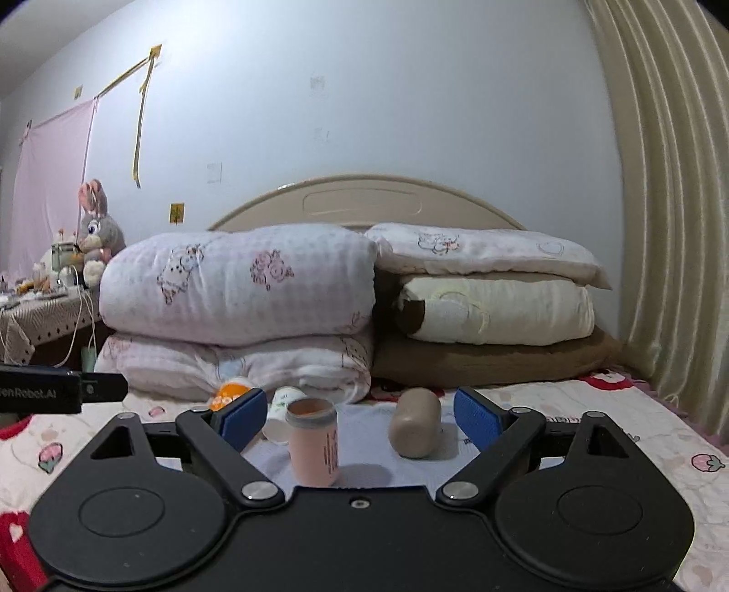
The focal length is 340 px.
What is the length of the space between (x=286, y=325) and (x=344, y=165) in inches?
30.15

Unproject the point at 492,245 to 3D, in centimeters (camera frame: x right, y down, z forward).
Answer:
(30.7, -16.4, 72.3)

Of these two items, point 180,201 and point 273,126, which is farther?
point 180,201

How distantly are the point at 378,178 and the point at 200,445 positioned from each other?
112.1 centimetres

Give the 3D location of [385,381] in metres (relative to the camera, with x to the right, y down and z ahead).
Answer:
(0.060, 0.144, 0.748)

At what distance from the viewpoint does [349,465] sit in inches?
17.65

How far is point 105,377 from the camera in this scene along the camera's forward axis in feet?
0.495

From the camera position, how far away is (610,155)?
1019 millimetres

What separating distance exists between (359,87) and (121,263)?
1.031 m

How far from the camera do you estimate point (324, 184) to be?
1089 mm

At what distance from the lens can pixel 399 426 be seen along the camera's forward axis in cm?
45.3

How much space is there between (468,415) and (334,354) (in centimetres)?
52.2

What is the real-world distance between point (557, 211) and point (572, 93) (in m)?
0.571

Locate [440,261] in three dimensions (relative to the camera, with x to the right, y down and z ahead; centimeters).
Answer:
(17.8, -12.0, 71.4)

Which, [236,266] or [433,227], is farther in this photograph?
[433,227]

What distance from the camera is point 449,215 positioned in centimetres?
107.0

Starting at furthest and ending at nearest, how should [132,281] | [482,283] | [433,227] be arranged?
[433,227] → [482,283] → [132,281]

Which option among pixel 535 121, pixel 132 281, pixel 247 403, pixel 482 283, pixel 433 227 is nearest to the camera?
pixel 247 403

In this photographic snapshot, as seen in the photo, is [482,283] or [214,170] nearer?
[482,283]

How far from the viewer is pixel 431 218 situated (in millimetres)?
1077

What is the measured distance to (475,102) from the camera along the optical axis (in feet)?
3.446

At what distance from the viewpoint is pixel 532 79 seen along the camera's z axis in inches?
39.40

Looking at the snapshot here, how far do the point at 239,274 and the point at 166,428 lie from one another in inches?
21.94
